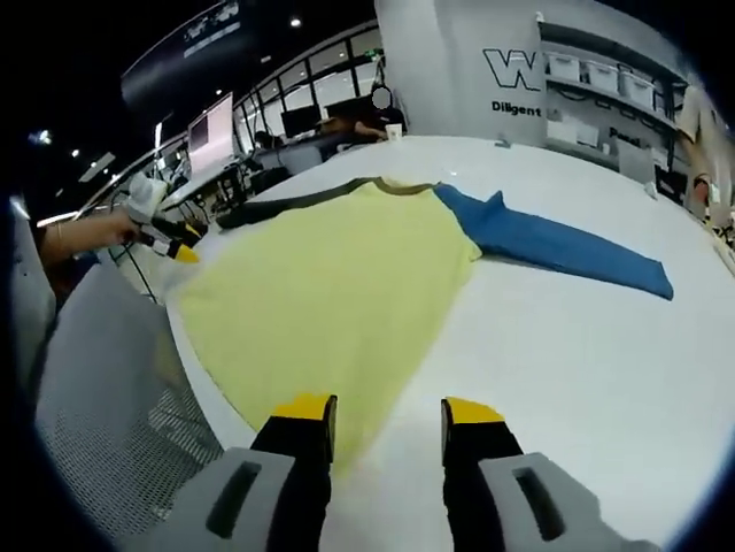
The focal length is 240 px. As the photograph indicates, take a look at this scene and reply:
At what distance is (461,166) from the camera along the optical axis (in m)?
0.524

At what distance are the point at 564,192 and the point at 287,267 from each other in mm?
530

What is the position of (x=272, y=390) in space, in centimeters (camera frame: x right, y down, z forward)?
(-8.7, 8.2, 17.0)

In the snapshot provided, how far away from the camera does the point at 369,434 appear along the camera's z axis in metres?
0.138

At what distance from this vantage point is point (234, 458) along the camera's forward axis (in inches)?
1.93

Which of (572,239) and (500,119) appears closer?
(572,239)

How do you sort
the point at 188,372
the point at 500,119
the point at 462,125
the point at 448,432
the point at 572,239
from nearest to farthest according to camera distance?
1. the point at 448,432
2. the point at 188,372
3. the point at 572,239
4. the point at 500,119
5. the point at 462,125

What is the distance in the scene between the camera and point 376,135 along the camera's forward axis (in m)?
1.831

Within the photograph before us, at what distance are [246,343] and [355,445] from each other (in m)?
0.148

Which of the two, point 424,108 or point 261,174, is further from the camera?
point 261,174

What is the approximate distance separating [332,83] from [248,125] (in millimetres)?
2803

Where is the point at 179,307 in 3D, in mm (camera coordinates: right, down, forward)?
(-315, 31, 285)

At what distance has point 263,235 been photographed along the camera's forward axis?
0.387 metres

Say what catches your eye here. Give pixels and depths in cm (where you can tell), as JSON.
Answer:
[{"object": "grey mesh chair", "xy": [103, 391]}, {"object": "garment", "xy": [320, 299], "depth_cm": 23.7}]

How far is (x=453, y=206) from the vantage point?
336 mm

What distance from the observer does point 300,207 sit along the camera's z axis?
0.438 meters

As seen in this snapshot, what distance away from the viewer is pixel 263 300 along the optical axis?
25.2 centimetres

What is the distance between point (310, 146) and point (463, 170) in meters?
1.989
